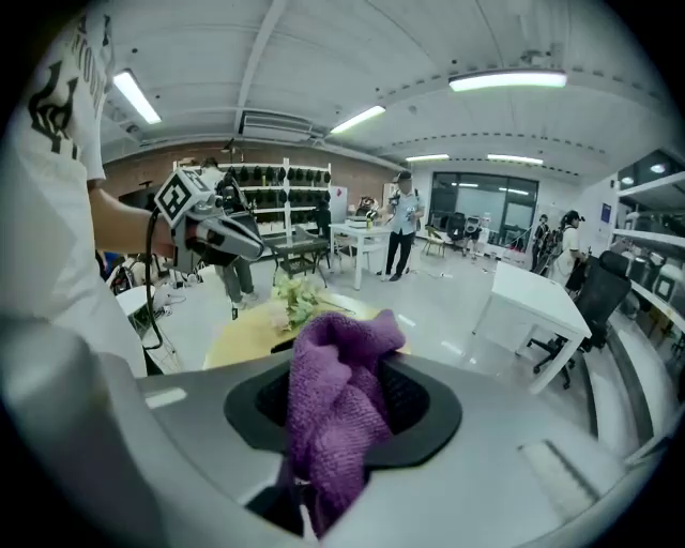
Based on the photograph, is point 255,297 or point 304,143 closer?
point 255,297

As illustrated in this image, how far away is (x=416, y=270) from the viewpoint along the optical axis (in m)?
2.956

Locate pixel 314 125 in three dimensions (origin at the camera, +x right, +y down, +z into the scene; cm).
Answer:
(-71.3, -309.5, 275.1)

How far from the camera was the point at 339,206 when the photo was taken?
3870mm

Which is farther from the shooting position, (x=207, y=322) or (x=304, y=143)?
(x=304, y=143)

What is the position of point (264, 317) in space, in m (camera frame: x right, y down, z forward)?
(-0.304, 0.179, 0.542)

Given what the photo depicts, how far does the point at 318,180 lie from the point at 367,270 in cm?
227.2

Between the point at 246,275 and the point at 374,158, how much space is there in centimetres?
462.0

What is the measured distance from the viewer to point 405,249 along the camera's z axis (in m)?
2.313

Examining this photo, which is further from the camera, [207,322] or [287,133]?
[287,133]

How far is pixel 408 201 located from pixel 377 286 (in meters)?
1.268

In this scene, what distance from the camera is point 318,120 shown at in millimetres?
2568

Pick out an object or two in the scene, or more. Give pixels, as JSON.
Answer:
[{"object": "purple cloth", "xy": [336, 407]}]

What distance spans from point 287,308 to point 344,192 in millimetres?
3883

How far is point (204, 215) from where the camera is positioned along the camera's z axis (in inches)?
7.99

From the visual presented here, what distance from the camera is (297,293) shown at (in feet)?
1.884

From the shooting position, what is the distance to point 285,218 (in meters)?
3.127

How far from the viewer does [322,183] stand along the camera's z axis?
3.389m
